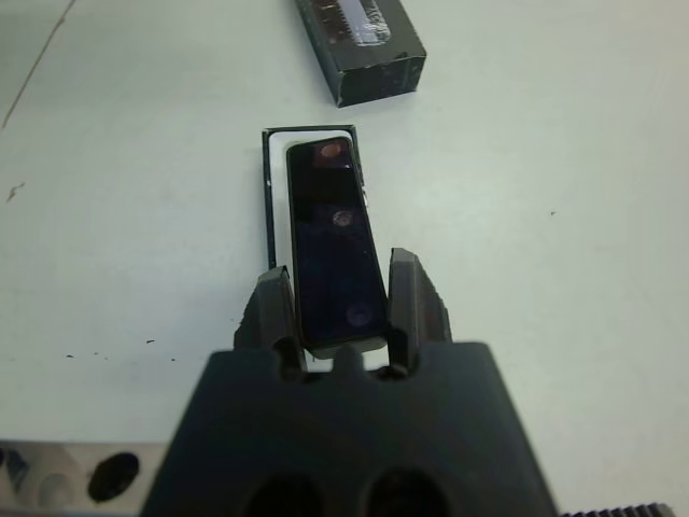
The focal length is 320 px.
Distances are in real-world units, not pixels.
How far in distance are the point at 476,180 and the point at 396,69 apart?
81 millimetres

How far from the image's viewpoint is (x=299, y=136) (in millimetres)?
168

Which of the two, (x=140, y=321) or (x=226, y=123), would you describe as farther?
(x=226, y=123)

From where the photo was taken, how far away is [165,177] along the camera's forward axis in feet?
0.584

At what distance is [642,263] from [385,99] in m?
0.187

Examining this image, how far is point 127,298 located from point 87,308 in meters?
0.019

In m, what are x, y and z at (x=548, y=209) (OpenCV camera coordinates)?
(0.118, -0.041, 0.195)

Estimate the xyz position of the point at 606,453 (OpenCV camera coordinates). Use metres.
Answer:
(0.127, 0.090, 0.158)

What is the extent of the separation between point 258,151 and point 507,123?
16.1 cm

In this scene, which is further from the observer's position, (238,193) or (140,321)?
(238,193)

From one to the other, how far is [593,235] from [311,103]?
0.629 ft

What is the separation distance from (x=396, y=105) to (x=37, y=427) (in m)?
0.255

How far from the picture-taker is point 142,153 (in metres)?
0.181

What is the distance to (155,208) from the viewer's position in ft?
0.566

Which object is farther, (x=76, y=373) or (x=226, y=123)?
(x=226, y=123)

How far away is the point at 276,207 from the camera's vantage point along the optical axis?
0.156m

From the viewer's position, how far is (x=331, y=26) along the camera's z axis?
188 millimetres

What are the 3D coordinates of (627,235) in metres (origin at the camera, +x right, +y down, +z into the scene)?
(0.168, -0.025, 0.195)

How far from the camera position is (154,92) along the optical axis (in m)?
0.193

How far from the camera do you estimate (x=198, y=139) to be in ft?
0.611

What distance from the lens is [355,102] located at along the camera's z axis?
0.202 metres
